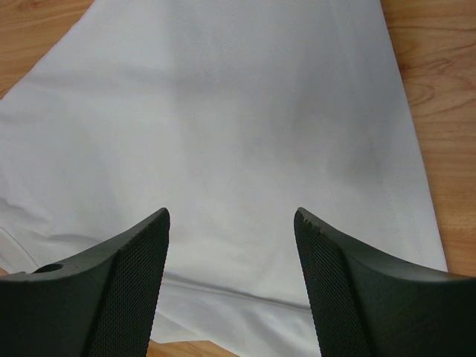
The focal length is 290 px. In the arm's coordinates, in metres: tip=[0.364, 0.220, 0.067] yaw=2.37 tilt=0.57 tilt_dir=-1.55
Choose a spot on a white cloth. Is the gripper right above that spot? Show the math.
White cloth: at (227, 113)
Where the gripper would land: (264, 176)
Error right in the picture ≈ -0.025 m
Error up in the picture ≈ 0.040 m
Picture right, in the arm's axes = (cos(yaw), sin(yaw)) = (cos(2.37), sin(2.37)) = (-0.717, 0.697)
Picture up, in the arm's axes = (-sin(yaw), cos(yaw)) = (-0.697, -0.717)
Move = error right * picture right + error up * picture up = -0.025 * (-0.717, 0.697) + 0.040 * (-0.697, -0.717) = (-0.010, -0.046) m
New position = tip + move = (0.364, 0.220) + (-0.010, -0.046) = (0.354, 0.174) m
Length of the move = sqrt((-0.010)^2 + (-0.046)^2) = 0.047 m
Lined up (within 0.02 m)? 0.047 >= 0.02, so no
